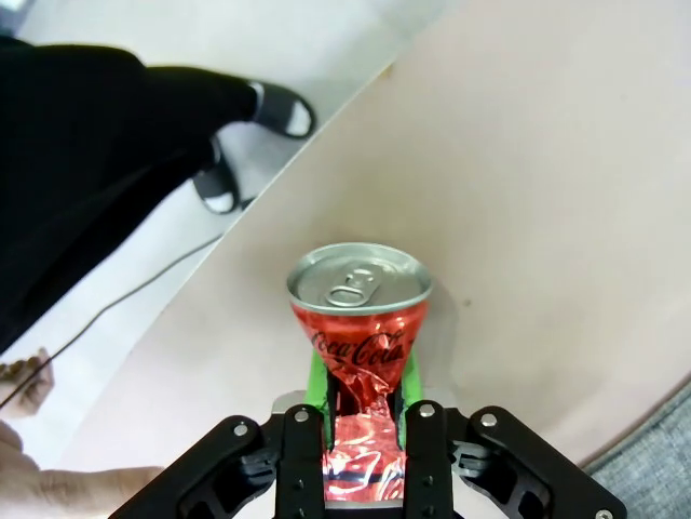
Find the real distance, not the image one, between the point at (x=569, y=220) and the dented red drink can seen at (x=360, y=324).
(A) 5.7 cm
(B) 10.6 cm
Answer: B
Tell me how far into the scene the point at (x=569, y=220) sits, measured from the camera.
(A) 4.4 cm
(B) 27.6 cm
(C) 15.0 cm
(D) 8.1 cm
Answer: C
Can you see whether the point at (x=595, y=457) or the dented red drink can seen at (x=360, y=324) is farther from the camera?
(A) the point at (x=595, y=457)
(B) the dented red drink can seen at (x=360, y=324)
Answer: A
